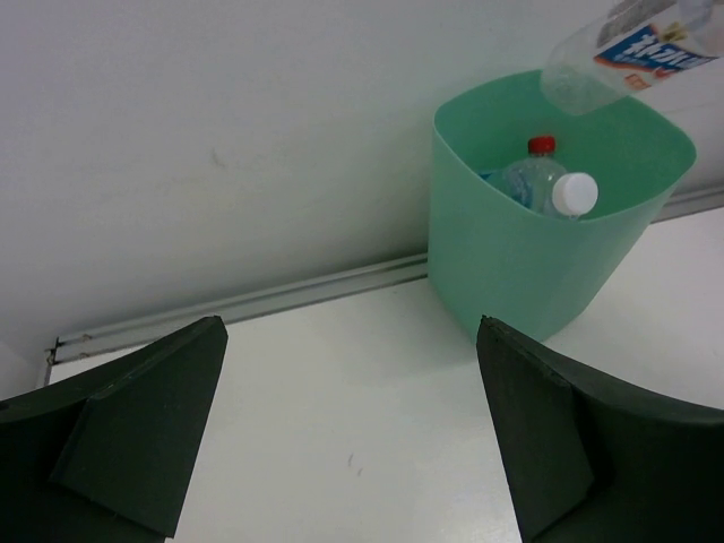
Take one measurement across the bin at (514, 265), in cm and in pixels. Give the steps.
Actual span: about 23.6 cm
Edges: (434, 126), (617, 265)
Apparent span = sqrt((617 - 434)^2 + (265 - 126)^2) = 230 px
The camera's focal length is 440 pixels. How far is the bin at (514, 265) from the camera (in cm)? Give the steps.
Distance = focal length * actual span / apparent span = 440 * 23.6 / 230 = 45.1 cm
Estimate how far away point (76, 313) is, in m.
0.625
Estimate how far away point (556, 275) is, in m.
0.416
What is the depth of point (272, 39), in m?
0.423
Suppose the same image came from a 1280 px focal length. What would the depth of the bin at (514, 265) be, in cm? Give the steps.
Distance = focal length * actual span / apparent span = 1280 * 23.6 / 230 = 131.3 cm
